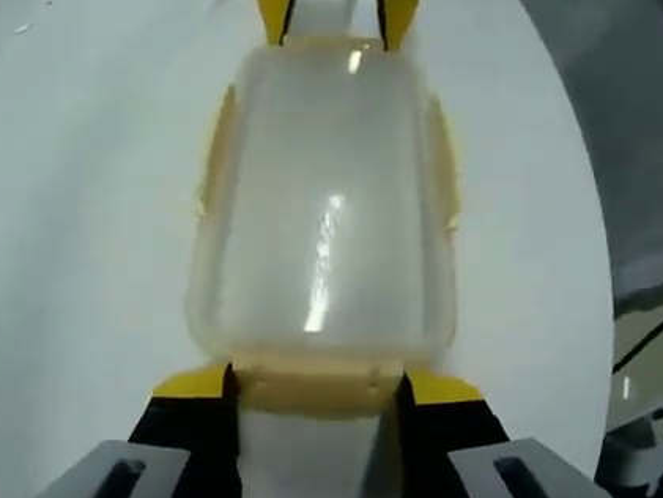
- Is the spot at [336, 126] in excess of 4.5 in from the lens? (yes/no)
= yes
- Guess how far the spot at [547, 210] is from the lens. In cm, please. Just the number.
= 16.2
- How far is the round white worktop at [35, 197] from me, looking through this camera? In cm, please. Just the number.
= 14.6
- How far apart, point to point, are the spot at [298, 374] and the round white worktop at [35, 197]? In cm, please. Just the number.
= 19.0
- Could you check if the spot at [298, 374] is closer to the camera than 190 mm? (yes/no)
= yes
